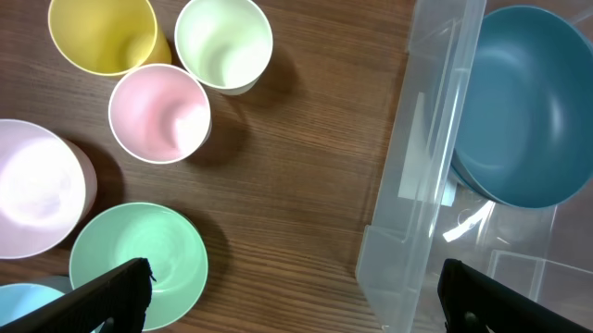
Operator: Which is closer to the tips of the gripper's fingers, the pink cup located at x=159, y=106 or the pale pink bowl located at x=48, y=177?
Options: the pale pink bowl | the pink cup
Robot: the pink cup
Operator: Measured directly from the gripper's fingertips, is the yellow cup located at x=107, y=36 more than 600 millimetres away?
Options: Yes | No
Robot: No
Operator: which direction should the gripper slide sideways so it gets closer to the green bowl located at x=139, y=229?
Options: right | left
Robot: left
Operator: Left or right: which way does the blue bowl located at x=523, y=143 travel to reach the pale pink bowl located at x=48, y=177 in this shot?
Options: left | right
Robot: left
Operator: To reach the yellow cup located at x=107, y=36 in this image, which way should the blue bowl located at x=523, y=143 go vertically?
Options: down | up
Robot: up
